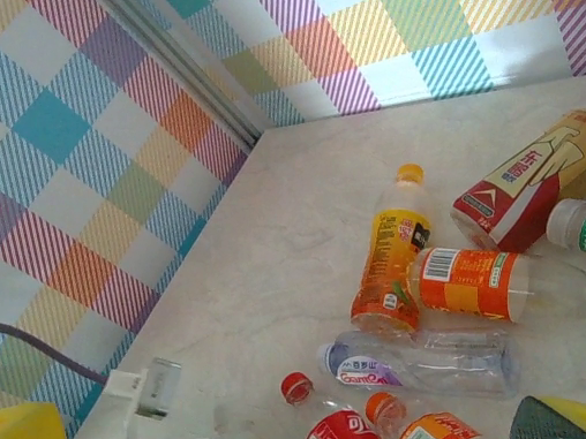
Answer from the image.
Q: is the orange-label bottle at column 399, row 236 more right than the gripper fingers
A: yes
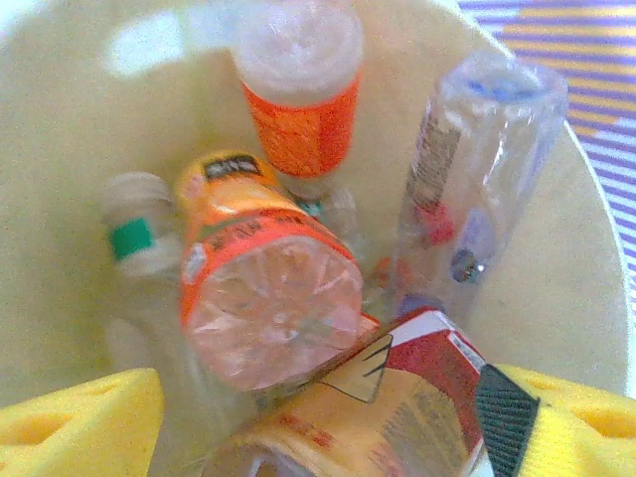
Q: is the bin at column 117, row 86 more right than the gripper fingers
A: no
